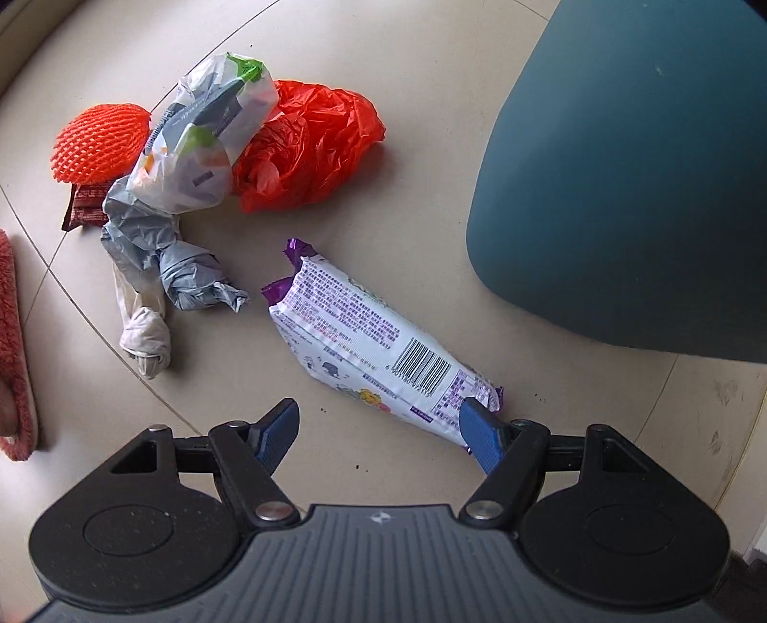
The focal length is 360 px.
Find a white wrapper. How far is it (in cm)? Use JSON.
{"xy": [374, 349], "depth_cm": 21.3}
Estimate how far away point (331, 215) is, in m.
0.275
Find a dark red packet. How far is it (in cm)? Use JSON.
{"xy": [83, 211], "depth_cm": 23.9}
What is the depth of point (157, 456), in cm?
7.3
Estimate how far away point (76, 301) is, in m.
0.259
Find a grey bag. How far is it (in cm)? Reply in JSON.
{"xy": [158, 259], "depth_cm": 21.9}
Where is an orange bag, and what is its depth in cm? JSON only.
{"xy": [307, 148], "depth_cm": 21.5}
